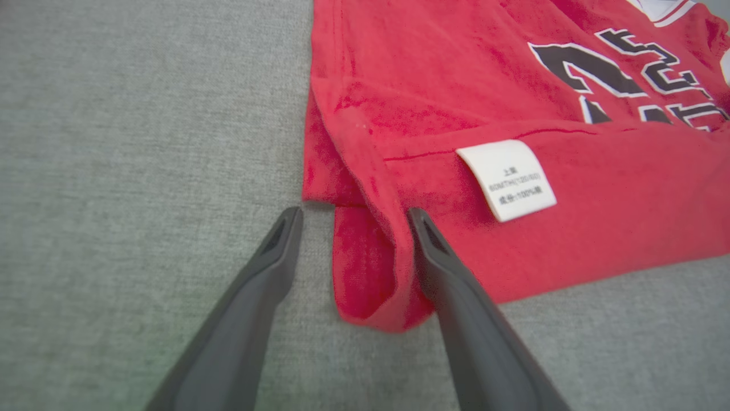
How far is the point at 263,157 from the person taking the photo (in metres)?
0.108

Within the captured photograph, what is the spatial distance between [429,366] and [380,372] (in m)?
0.016

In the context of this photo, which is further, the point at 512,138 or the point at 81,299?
the point at 512,138

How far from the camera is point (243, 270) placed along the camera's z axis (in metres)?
0.074

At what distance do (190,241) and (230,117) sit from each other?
0.052 m

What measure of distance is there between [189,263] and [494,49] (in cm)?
18.5

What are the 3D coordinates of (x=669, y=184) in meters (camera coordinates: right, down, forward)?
(0.142, -0.006, 0.123)

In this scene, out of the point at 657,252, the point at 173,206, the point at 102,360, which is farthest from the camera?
the point at 657,252

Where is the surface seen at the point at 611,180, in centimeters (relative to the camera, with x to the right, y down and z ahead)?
(10.8, -0.7, 11.9)

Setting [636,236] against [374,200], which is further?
[636,236]

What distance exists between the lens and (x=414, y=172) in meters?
0.108

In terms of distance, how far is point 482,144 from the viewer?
11.5 centimetres

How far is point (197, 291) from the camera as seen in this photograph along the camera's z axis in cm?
8.6

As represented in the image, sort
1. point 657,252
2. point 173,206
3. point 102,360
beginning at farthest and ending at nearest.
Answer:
point 657,252, point 173,206, point 102,360

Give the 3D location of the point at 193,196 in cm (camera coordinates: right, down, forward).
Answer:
(-6.0, 0.0, 9.8)

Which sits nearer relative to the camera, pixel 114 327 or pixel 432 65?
pixel 114 327

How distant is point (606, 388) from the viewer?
0.313ft

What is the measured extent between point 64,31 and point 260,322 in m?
0.169

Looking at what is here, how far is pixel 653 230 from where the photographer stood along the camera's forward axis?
4.61 inches

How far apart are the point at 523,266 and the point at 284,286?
86 mm

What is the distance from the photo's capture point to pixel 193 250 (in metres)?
0.091

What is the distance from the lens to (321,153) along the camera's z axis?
4.25 inches

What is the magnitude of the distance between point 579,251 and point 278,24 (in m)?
0.176
